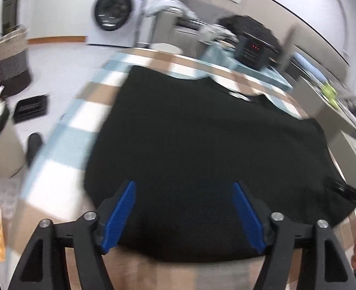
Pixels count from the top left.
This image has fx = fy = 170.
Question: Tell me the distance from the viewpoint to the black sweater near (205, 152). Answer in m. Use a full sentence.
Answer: The z-distance from the camera to the black sweater near (205, 152) is 0.27 metres.

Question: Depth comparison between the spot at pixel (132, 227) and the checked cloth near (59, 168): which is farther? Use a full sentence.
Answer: Of the spot at pixel (132, 227) and the checked cloth near (59, 168), the one farther from the camera is the checked cloth near (59, 168).

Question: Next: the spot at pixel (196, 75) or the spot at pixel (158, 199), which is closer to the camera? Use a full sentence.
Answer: For the spot at pixel (196, 75) versus the spot at pixel (158, 199), closer to the camera is the spot at pixel (158, 199).

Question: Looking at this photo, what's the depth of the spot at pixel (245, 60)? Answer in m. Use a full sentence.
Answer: From the lens, the spot at pixel (245, 60) is about 1.13 metres away.

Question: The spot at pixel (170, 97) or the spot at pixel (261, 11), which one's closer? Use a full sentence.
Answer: In the depth comparison of the spot at pixel (261, 11) and the spot at pixel (170, 97), the closer one is the spot at pixel (170, 97).

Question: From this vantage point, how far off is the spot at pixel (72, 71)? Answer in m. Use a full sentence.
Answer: The spot at pixel (72, 71) is at a depth of 1.31 metres.

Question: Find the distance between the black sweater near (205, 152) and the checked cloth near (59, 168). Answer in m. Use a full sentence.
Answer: The direct distance between the black sweater near (205, 152) and the checked cloth near (59, 168) works out to 0.23 metres.

